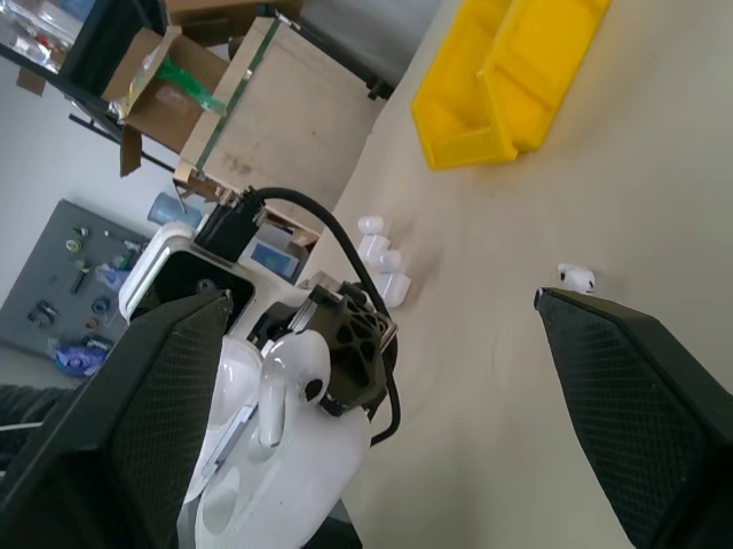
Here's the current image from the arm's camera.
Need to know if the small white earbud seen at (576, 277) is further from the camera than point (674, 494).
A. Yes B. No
A
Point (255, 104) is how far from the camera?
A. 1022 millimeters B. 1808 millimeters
A
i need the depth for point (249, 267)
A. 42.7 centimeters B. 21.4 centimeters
B
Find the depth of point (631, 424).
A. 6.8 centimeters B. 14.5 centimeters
A
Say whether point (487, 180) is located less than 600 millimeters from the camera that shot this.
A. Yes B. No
A
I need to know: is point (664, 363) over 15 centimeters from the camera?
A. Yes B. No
B
